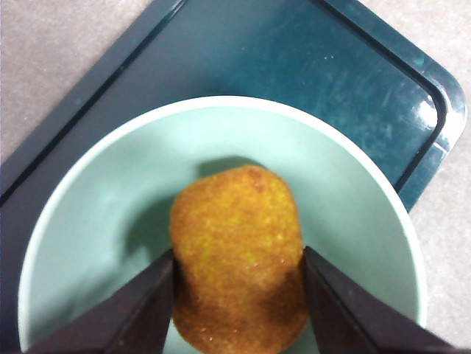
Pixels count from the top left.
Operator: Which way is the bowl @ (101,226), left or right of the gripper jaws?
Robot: left
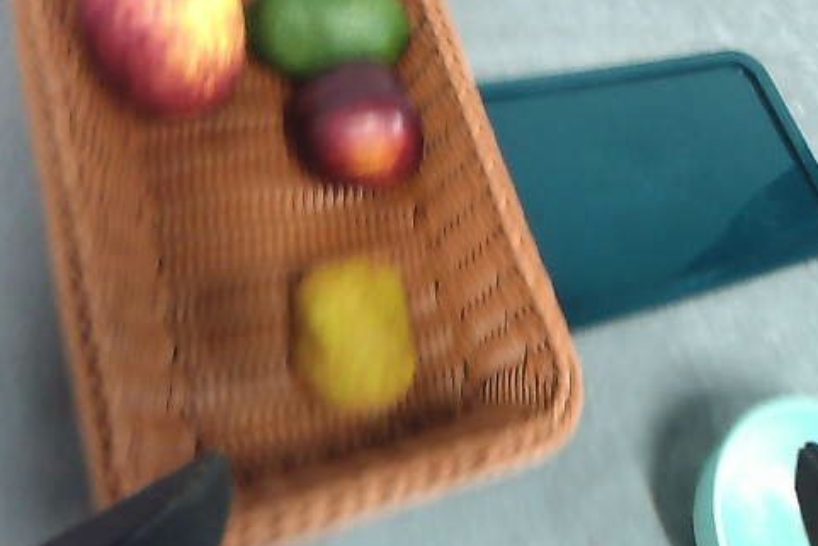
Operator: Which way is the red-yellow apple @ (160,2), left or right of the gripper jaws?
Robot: left
